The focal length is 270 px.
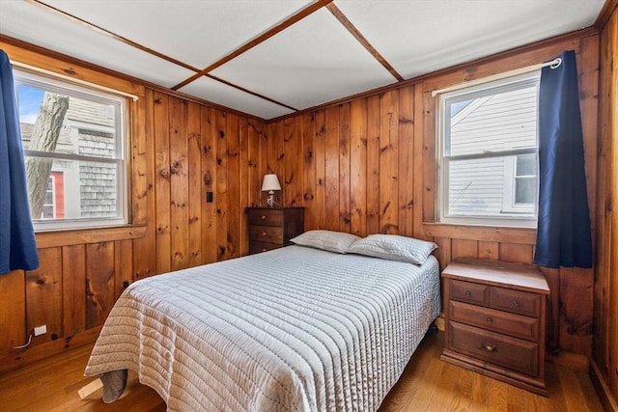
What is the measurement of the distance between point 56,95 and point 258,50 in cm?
166

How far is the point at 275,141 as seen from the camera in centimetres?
368

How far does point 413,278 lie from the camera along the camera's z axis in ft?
5.97

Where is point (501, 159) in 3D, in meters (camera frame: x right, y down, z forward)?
(1.55, -0.37, 2.17)

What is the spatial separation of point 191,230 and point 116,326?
1.48 metres

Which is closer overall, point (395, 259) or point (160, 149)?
point (395, 259)

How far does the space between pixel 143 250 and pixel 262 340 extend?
2099 mm

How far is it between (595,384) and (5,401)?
3536 millimetres

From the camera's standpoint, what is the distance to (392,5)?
153cm

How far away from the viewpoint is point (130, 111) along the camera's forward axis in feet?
8.11

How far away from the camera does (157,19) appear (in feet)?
5.36

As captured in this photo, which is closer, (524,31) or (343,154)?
(524,31)

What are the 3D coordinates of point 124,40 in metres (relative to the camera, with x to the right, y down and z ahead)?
(-1.26, -1.14, 1.84)

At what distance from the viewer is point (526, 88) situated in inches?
81.4

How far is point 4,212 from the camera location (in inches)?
68.2

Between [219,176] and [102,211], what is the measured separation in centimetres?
120

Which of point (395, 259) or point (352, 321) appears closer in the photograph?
point (352, 321)

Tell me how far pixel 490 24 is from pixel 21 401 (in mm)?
3650

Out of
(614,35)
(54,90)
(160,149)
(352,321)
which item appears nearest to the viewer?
(352,321)

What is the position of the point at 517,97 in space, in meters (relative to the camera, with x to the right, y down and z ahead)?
(1.63, -0.85, 2.11)

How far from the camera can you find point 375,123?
278 centimetres

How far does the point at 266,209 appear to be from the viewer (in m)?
3.24

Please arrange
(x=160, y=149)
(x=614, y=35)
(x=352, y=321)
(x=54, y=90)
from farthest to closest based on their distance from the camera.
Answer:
(x=160, y=149) → (x=54, y=90) → (x=614, y=35) → (x=352, y=321)
